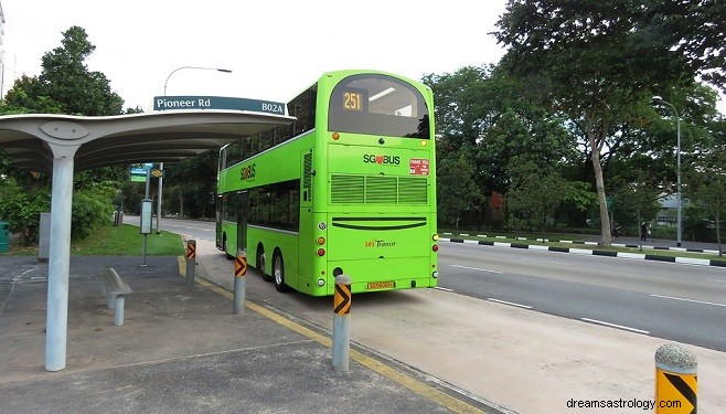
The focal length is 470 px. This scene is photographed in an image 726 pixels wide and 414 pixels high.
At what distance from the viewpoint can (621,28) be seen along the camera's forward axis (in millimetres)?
12664

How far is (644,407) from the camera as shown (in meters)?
4.32

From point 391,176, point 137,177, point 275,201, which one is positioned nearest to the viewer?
point 391,176

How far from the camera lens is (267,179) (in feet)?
34.2

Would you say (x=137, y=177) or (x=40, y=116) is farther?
(x=137, y=177)

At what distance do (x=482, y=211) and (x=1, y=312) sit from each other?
1462 inches

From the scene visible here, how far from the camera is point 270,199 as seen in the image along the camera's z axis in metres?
10.3

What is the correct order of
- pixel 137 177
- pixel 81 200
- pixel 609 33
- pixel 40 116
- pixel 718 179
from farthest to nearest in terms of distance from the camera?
pixel 137 177, pixel 718 179, pixel 81 200, pixel 609 33, pixel 40 116

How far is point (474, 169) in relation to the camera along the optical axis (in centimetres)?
3394

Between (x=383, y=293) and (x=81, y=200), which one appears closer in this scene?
(x=383, y=293)

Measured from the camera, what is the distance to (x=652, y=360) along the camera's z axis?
5668 mm

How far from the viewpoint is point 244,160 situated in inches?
499

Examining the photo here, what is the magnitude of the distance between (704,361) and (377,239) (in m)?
4.85

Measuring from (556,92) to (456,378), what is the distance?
1472 cm

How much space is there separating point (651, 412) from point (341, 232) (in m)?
5.02

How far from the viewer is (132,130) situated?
529 centimetres

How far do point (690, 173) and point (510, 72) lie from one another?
35.9ft

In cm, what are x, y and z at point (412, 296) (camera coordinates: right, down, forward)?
(101, 183, 966)

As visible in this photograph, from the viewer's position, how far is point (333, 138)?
791 cm

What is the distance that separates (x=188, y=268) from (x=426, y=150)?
5.59 meters

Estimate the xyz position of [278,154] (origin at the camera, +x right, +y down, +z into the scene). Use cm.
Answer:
(-176, -110, 980)

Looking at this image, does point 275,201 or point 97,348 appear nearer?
point 97,348

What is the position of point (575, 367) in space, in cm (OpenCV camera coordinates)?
(242, 182, 537)
